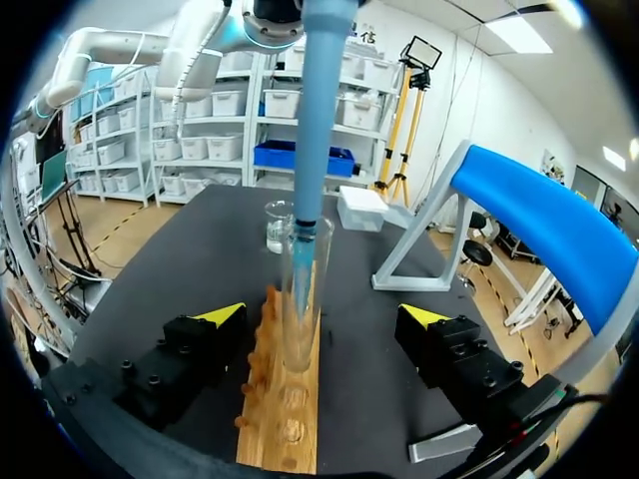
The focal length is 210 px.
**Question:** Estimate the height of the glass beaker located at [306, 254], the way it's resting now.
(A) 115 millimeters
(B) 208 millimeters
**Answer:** (B)

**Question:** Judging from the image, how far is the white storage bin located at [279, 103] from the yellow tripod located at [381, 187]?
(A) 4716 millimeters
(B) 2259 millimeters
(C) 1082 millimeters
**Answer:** (C)

